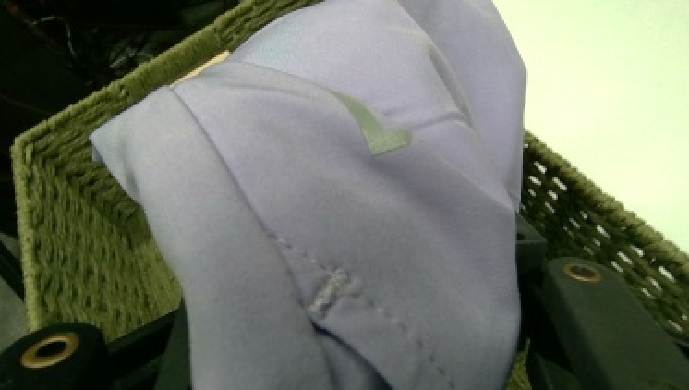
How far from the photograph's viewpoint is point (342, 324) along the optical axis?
0.196 ft

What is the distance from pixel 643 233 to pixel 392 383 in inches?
5.49

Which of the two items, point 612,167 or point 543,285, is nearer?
point 543,285

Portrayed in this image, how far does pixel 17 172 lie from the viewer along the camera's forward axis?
26.7 centimetres

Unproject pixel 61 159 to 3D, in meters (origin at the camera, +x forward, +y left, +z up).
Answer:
(0.308, 0.216, 0.027)

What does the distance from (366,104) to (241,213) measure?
3.5 centimetres

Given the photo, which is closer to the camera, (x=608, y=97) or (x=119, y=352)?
(x=119, y=352)

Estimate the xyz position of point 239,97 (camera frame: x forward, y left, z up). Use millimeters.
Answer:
(70, 18, 17)

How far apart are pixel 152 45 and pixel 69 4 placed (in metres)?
0.314

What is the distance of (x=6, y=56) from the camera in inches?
45.59

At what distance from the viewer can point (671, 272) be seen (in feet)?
0.481

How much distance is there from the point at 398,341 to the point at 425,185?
2.8cm

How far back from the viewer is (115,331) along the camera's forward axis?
257mm

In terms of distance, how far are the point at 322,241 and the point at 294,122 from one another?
2.2 centimetres

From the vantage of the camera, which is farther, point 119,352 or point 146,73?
point 146,73

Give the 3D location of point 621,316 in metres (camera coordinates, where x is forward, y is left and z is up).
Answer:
(0.062, -0.044, -0.019)

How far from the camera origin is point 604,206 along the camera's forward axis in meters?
0.158

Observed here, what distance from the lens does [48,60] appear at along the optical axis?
1.288 meters

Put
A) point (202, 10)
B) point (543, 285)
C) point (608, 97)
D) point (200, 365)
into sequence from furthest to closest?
point (202, 10), point (608, 97), point (543, 285), point (200, 365)

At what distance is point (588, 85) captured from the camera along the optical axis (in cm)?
32.5

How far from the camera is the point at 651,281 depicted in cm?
16.1

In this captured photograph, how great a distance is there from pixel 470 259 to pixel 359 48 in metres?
0.050

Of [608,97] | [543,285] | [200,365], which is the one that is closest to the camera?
[200,365]
